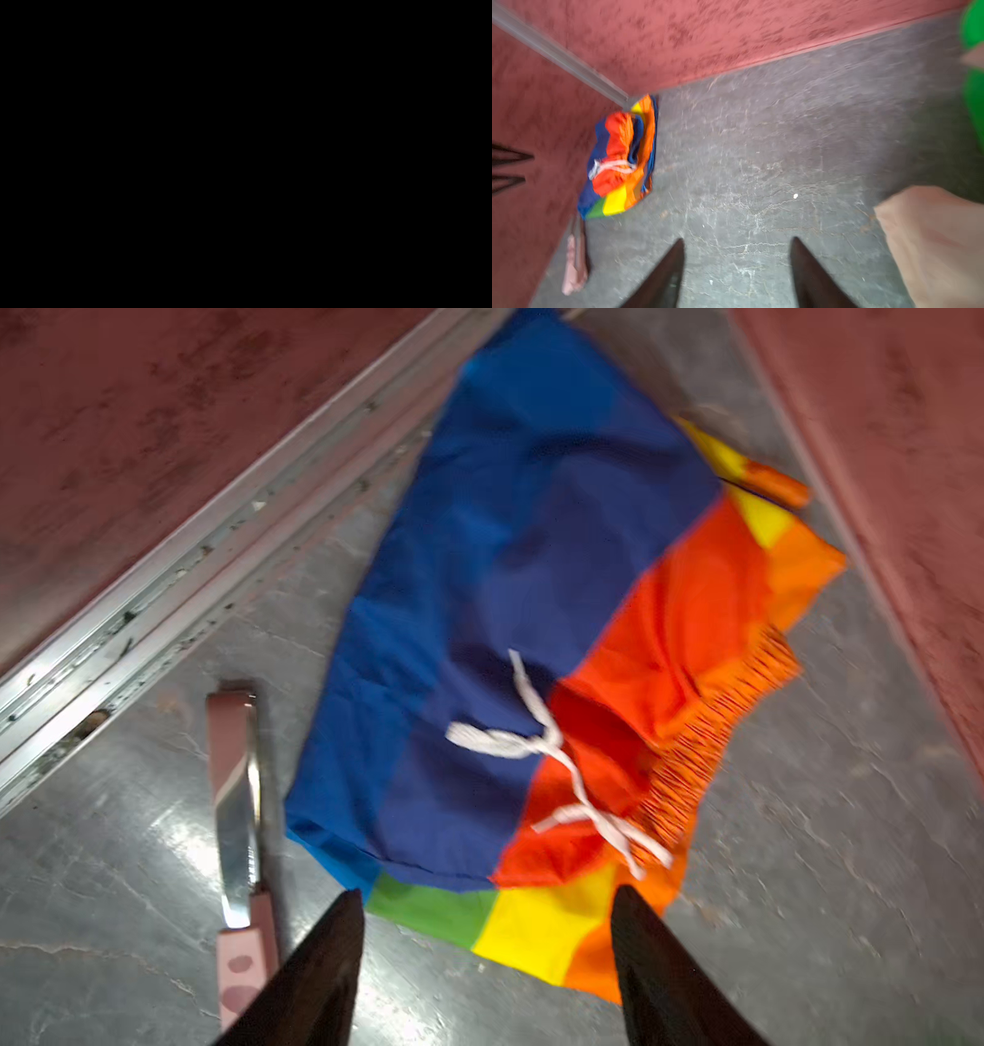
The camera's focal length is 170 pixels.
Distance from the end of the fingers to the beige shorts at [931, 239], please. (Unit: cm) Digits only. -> 16.3
